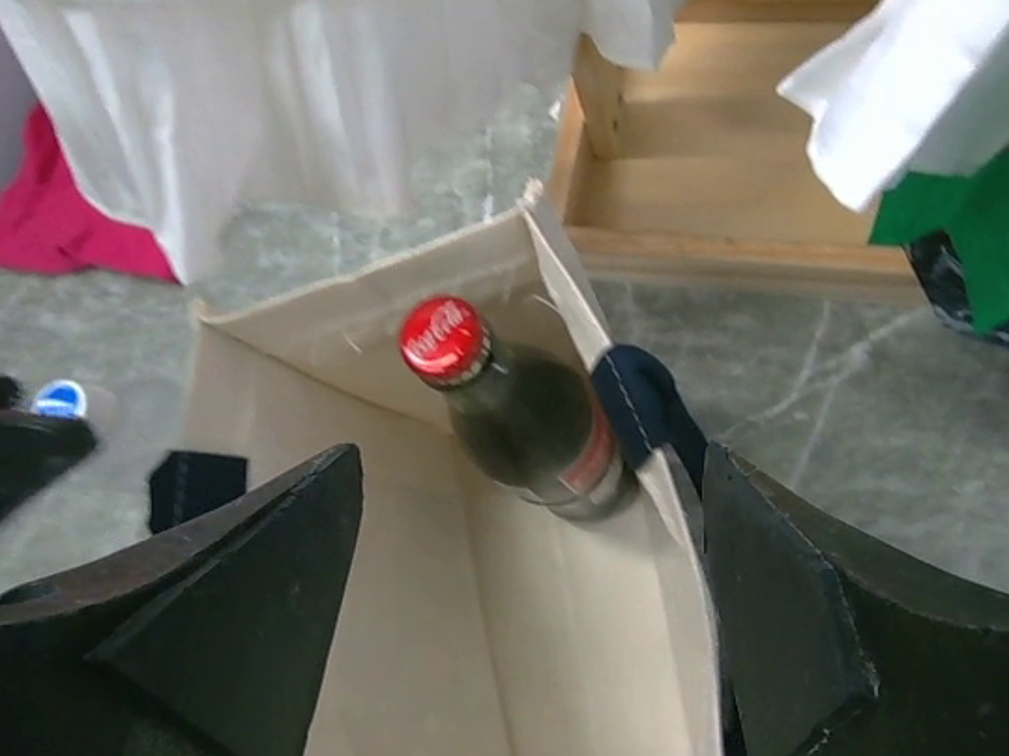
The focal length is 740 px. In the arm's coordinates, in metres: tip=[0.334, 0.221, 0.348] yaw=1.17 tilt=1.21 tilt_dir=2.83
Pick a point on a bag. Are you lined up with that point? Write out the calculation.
Bag: pixel (521, 676)
Spot straight below the gripper: (672, 567)
Error right in the picture ~ -0.097 m
Error up in the picture ~ -0.065 m
Picture right, in the arm's axes = (cos(yaw), sin(yaw)) = (cos(1.17), sin(1.17)) = (0.390, 0.921)
Picture up, in the arm's axes = (-sin(yaw), cos(yaw)) = (-0.921, 0.390)
Move = error right * picture right + error up * picture up = -0.097 * (0.390, 0.921) + (-0.065) * (-0.921, 0.390) = (0.022, -0.115) m
Target = tip + move = (0.334, 0.221) + (0.022, -0.115) = (0.356, 0.106) m
Distance to move = sqrt(0.022**2 + (-0.115)**2) = 0.117 m
Lined up (within 0.02 m)? 0.117 >= 0.02, so no
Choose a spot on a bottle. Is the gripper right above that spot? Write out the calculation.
Bottle: pixel (528, 421)
Spot straight below the gripper: (672, 567)
Error right in the picture ~ -0.033 m
Error up in the picture ~ 0.040 m
Picture right, in the arm's axes = (cos(yaw), sin(yaw)) = (cos(1.17), sin(1.17)) = (0.390, 0.921)
Picture up, in the arm's axes = (-sin(yaw), cos(yaw)) = (-0.921, 0.390)
Move = error right * picture right + error up * picture up = -0.033 * (0.390, 0.921) + 0.040 * (-0.921, 0.390) = (-0.050, -0.015) m
Target = tip + move = (0.334, 0.221) + (-0.050, -0.015) = (0.284, 0.206) m
Distance to move = sqrt((-0.050)**2 + (-0.015)**2) = 0.052 m
Lined up (within 0.02 m)? 0.052 >= 0.02, so no
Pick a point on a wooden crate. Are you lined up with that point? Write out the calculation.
Wooden crate: pixel (682, 178)
Spot straight below the gripper: (672, 567)
Error right in the picture ~ 0.021 m
Error up in the picture ~ 0.272 m
Picture right, in the arm's axes = (cos(yaw), sin(yaw)) = (cos(1.17), sin(1.17)) = (0.390, 0.921)
Picture up, in the arm's axes = (-sin(yaw), cos(yaw)) = (-0.921, 0.390)
Move = error right * picture right + error up * picture up = 0.021 * (0.390, 0.921) + 0.272 * (-0.921, 0.390) = (-0.242, 0.125) m
Target = tip + move = (0.334, 0.221) + (-0.242, 0.125) = (0.092, 0.346) m
Distance to move = sqrt((-0.242)**2 + 0.125**2) = 0.272 m
Lined up (within 0.02 m)? 0.272 >= 0.02, so no
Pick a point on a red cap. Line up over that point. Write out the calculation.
Red cap: pixel (440, 343)
Spot straight below the gripper: (672, 567)
Error right in the picture ~ -0.042 m
Error up in the picture ~ 0.048 m
Picture right, in the arm's axes = (cos(yaw), sin(yaw)) = (cos(1.17), sin(1.17)) = (0.390, 0.921)
Picture up, in the arm's axes = (-sin(yaw), cos(yaw)) = (-0.921, 0.390)
Move = error right * picture right + error up * picture up = -0.042 * (0.390, 0.921) + 0.048 * (-0.921, 0.390) = (-0.061, -0.020) m
Target = tip + move = (0.334, 0.221) + (-0.061, -0.020) = (0.273, 0.201) m
Distance to move = sqrt((-0.061)**2 + (-0.020)**2) = 0.064 m
Lined up before the move (within 0.02 m)? 0.064 >= 0.02, so no
